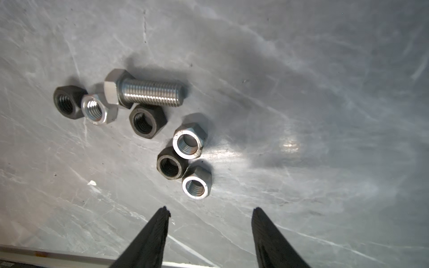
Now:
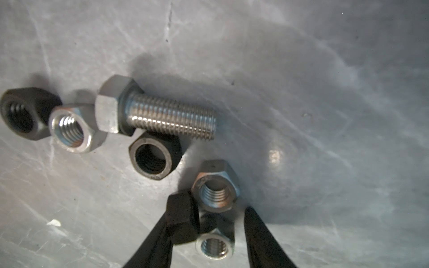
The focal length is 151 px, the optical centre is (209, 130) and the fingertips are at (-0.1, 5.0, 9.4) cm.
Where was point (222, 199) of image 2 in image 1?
[195, 151]
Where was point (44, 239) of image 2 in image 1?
[87, 196]
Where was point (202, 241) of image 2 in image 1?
[186, 182]
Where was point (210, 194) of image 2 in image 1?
[188, 149]
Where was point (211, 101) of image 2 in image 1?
[179, 80]
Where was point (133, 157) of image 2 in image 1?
[132, 123]
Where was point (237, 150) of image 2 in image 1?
[203, 114]
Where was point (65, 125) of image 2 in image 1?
[90, 107]
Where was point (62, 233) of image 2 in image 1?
[98, 191]
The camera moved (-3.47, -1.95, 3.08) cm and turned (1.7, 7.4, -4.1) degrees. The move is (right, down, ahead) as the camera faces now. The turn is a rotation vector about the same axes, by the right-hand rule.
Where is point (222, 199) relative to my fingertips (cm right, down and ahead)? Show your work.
In image 1: (195, 151)
Lens distortion: small
With the camera's turn undone = (195, 151) rotated by (-1.7, -7.4, 4.1) degrees = (173, 154)
Disparity in x = 173 − 222 = -49 px
Pixels from centre = 173 − 209 = -36 px
Depth = (focal length × move right − pixels from centre × move ahead) / disparity = (151 × (-3.47) − (-36) × 3.08) / (-49) = (-523.97 − (-110.88)) / (-49) = -413.09 / (-49) = 8.4 cm
Right of the camera ≈ 0.7 cm
Down from the camera ≈ 3.6 cm
From the fingertips = (right, down, depth) − fingertips = (0.7, 3.6, 8.4) − (-0.1, 5.0, 9.4) = (0.8, -1.4, -1.0) cm
Would the fingertips close on that exact spot? maybe
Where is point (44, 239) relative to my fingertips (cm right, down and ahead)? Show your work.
In image 1: (87, 196)
Lens distortion: small
With the camera's turn undone = (87, 196) rotated by (-1.7, -7.4, 4.1) degrees = (43, 199)
Disparity in y = 199 − 239 = -40 px
Pixels from centre = 199 − 130 = 69 px
Depth = (focal length × move down − pixels from centre × move ahead) / disparity = (151 × (-1.95) − 69 × 3.08) / (-40) = (-294.45 − 212.52) / (-40) = -506.97 / (-40) = 12.7 cm
Right of the camera ≈ -14.0 cm
Down from the camera ≈ 8.7 cm
From the fingertips = (right, down, depth) − fingertips = (-14.0, 8.7, 12.7) − (-0.1, 5.0, 9.4) = (-13.9, 3.7, 3.3) cm
Would the fingertips close on that exact spot? no
